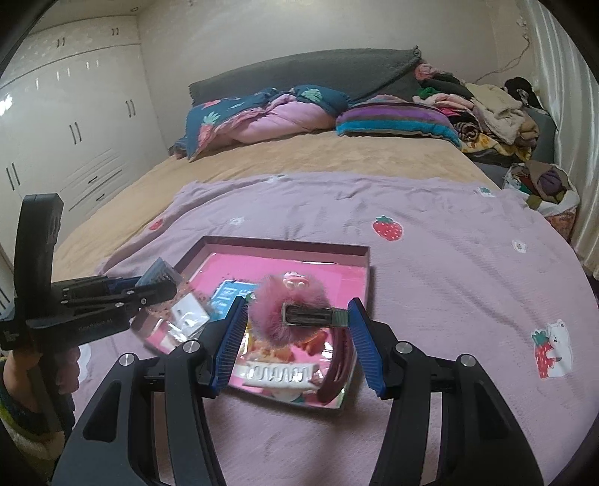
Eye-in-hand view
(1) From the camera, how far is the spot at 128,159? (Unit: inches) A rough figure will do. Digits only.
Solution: 75
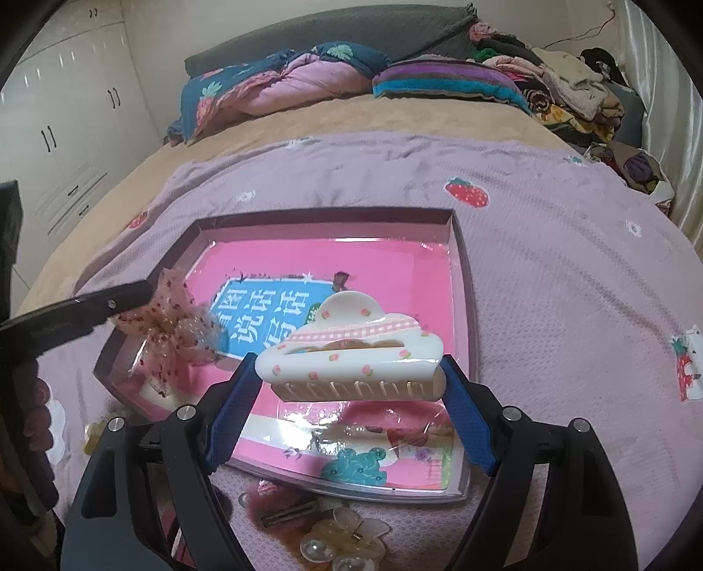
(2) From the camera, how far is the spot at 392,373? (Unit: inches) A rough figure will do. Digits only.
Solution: 4
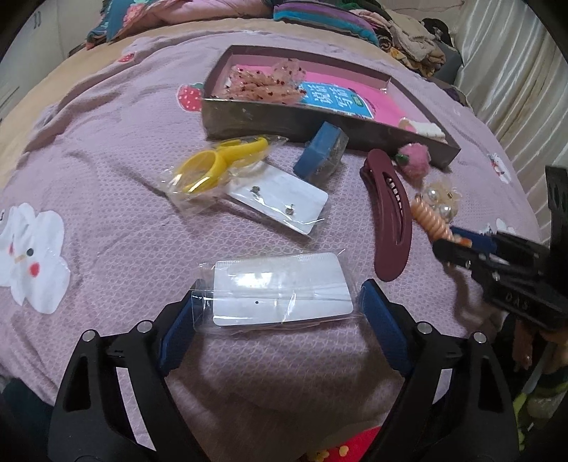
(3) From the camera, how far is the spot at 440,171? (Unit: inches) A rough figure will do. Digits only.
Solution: 9
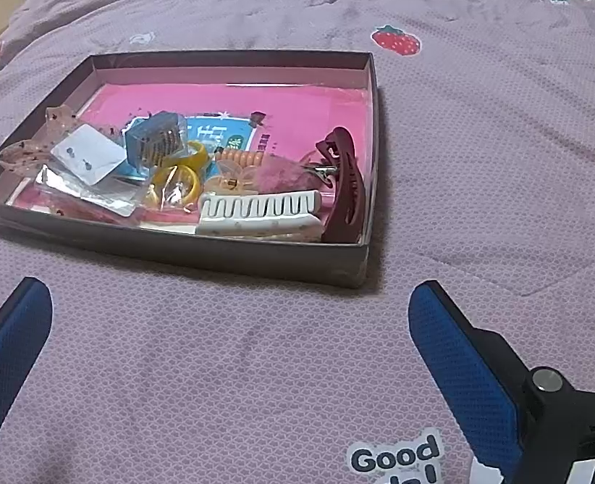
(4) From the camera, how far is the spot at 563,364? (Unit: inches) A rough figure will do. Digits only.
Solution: 9
